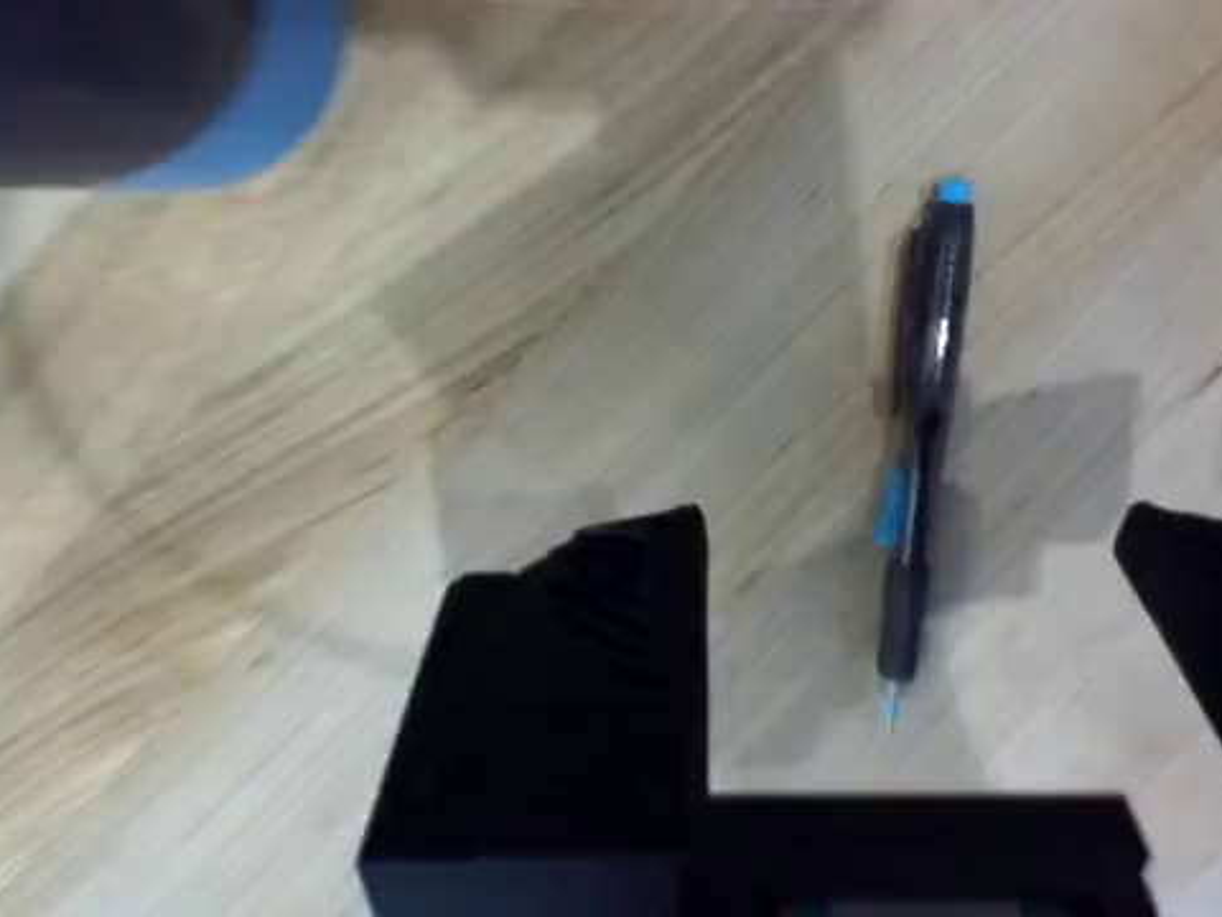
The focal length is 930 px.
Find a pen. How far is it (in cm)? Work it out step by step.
Position in the image: (920, 434)
Edge pixels: (891, 722), (942, 177)
Size in the image = sqrt((942 - 891)^2 + (722 - 177)^2) = 547 px
Real size ≈ 15.0 cm
Distance = focal length * real size / size in the image = 930 * 15.0 / 547 = 25.5 cm
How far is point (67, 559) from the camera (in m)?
0.225
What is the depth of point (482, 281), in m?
0.222
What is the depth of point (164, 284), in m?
0.213
